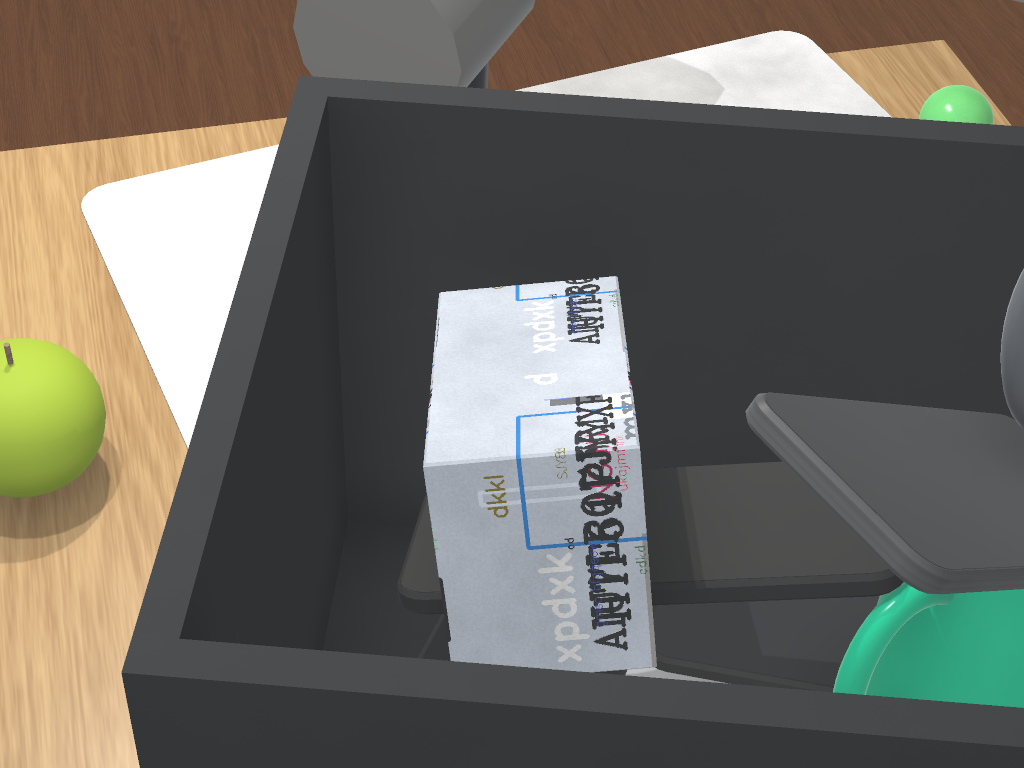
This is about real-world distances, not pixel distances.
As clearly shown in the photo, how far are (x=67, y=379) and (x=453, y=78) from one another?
0.212 m

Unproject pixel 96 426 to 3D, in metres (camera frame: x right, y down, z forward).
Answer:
(-0.176, 0.018, 0.745)

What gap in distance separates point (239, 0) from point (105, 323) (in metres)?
1.906

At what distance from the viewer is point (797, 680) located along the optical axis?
2.110ft

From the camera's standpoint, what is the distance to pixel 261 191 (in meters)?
0.925

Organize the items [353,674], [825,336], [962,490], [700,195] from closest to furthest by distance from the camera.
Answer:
[353,674] < [962,490] < [700,195] < [825,336]

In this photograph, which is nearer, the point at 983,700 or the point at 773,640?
the point at 983,700

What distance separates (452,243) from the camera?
2.111 ft

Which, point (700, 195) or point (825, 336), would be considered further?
point (825, 336)

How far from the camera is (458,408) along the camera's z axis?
532mm

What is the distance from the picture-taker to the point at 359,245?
647 millimetres

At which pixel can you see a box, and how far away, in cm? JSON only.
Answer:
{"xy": [538, 479], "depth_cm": 50.6}

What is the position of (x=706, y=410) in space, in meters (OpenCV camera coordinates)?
(0.076, 0.010, 0.691)

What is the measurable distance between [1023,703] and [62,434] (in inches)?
15.61

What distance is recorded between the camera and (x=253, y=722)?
0.433m

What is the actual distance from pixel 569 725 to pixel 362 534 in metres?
0.334

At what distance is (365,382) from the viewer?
2.279ft

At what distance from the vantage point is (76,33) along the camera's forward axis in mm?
2578
